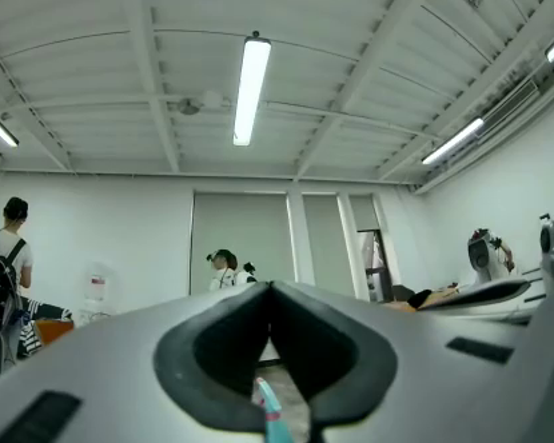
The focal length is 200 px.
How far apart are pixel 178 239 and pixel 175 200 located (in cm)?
57.8

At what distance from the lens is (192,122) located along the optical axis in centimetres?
197.1

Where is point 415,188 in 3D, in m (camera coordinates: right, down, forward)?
(3.072, -0.625, 3.941)

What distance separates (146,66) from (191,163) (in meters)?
1.660

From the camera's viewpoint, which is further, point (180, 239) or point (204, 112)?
point (180, 239)

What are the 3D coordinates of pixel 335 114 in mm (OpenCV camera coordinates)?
(598, -1049, 1773)

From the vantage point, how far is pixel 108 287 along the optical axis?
2123 millimetres

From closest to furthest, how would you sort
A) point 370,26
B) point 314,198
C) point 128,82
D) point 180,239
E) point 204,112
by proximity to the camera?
point 370,26 → point 128,82 → point 204,112 → point 180,239 → point 314,198

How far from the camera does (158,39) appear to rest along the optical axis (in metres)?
1.007

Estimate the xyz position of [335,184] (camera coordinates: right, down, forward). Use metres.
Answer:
(1.062, -0.642, 3.508)

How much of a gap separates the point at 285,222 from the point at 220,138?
159.2cm

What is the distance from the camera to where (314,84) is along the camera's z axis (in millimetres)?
1650

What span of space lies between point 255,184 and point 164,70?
2082 millimetres

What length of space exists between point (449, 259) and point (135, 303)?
5.441 m

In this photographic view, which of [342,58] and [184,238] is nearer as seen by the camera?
[342,58]

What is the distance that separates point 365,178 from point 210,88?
2901 mm

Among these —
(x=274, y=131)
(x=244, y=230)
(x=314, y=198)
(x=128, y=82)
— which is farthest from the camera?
(x=314, y=198)

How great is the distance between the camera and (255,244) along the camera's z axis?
9.645 ft

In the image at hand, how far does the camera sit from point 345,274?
3.112 metres

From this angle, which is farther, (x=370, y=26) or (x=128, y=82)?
(x=128, y=82)

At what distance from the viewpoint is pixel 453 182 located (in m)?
3.321

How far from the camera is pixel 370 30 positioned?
3.604ft

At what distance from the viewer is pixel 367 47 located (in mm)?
1248
